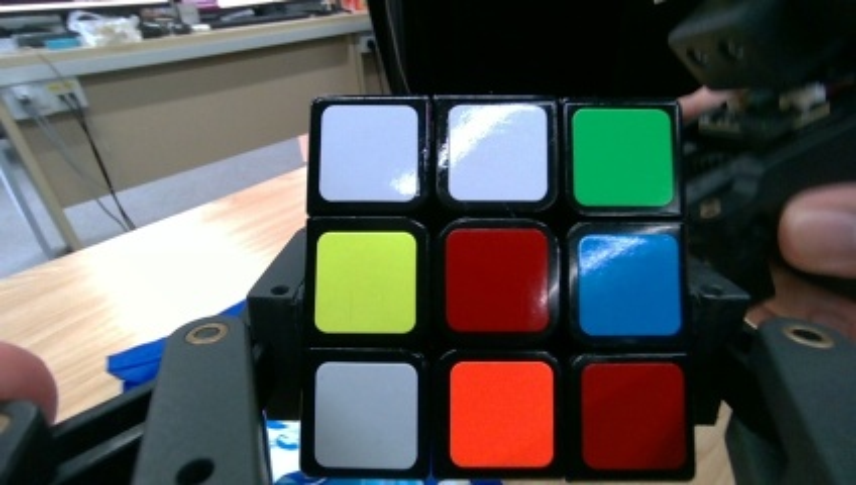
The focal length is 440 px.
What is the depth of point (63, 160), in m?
1.235
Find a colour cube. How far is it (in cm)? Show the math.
Position in the image: (497, 308)
Endpoints: (305, 285), (684, 289)
Size in pixels = √((684 - 305)² + (289 - 285)²) = 379 px
Real size ≈ 6.0 cm
Depth = focal length · real size / size in pixels = 440 · 6.0 / 379 = 7.0 cm
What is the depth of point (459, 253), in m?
0.070
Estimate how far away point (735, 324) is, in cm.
7.1
